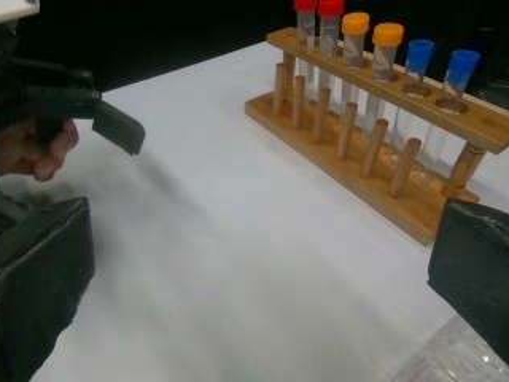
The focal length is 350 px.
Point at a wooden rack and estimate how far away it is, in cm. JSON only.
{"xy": [409, 199], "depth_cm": 28.6}
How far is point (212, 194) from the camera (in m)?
0.320
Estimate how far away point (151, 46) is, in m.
0.759
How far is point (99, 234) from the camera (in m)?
0.291
